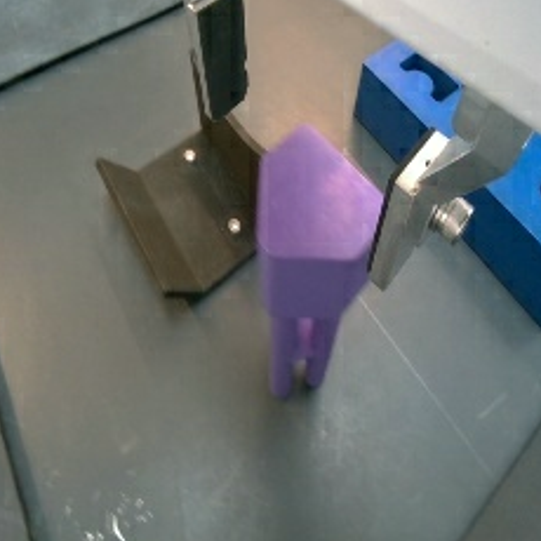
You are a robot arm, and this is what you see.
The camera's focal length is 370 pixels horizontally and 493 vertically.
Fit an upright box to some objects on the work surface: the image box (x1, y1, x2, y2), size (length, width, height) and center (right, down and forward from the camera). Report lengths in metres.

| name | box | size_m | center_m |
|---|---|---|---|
| purple plastic object | [256, 125, 381, 398] | [0.048, 0.046, 0.154] | [0.019, 0.010, 0.211] |

